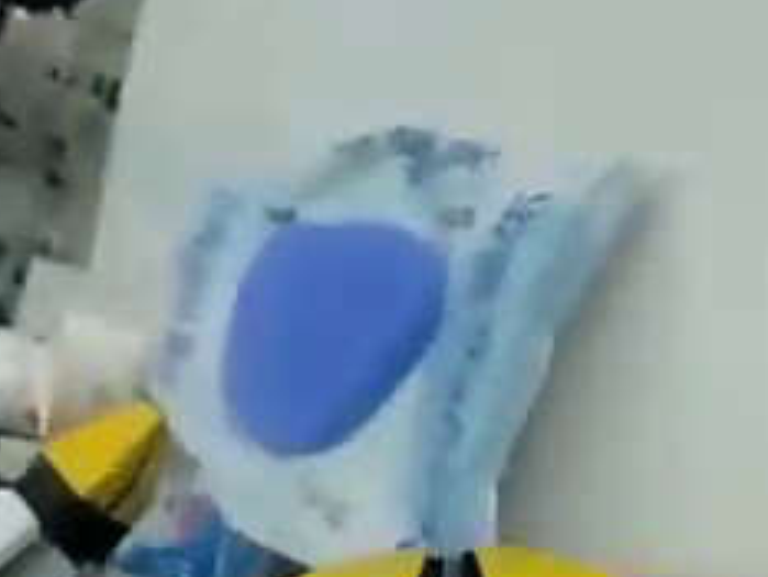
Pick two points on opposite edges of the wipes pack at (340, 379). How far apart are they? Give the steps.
True size ≈ 12.6 cm
Edges: (270, 544), (446, 135)
Apparent size = √((446 - 270)² + (544 - 135)²) = 445 px
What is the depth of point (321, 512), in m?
0.16
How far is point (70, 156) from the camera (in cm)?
459.6
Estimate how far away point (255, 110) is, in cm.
37.5
